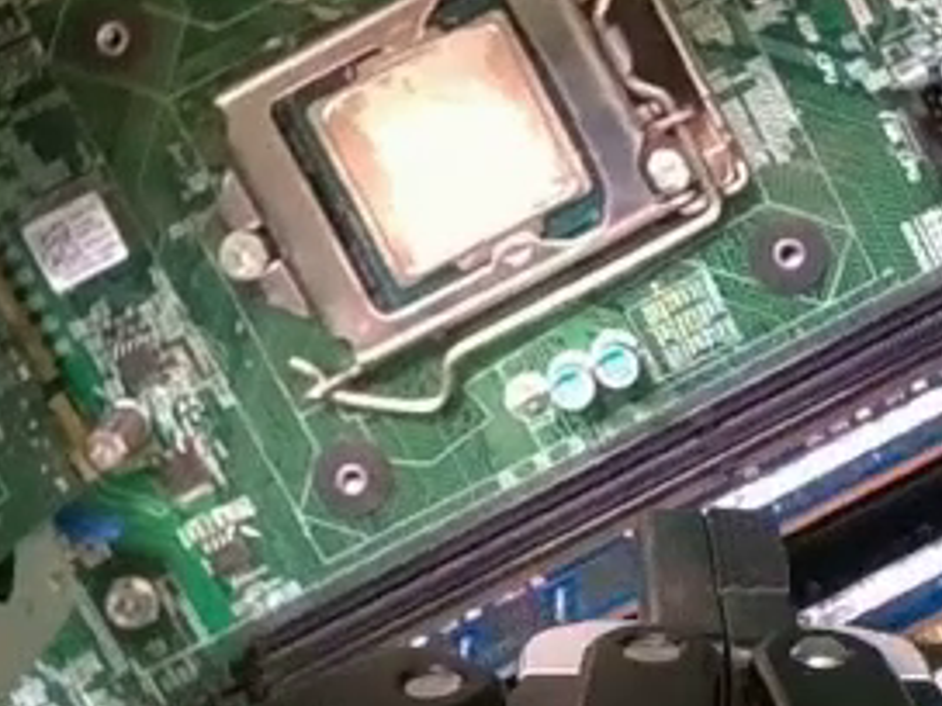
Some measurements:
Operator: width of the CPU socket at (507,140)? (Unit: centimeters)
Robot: 5.1 centimeters
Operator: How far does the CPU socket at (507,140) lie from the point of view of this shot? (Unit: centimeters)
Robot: 20.1 centimeters
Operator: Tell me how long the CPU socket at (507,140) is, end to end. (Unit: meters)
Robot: 0.073 meters
